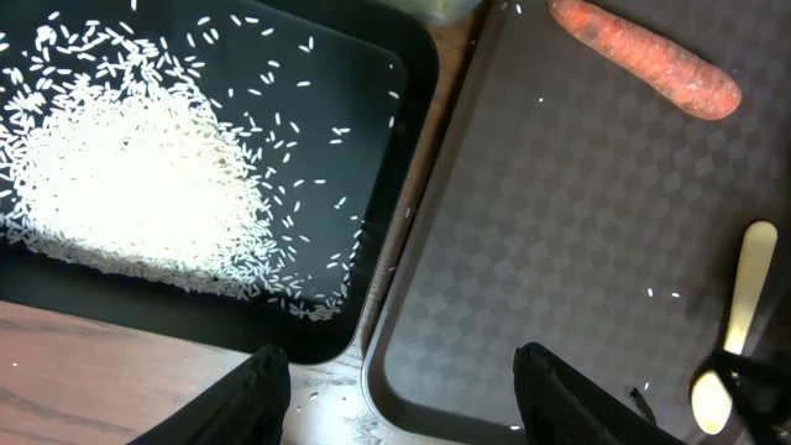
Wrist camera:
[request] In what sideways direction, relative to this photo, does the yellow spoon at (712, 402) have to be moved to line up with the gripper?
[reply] Left
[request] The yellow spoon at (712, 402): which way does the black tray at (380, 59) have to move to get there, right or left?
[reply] Right
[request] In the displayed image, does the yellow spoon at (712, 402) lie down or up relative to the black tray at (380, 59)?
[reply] Down
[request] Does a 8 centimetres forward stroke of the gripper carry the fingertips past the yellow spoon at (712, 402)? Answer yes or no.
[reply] No
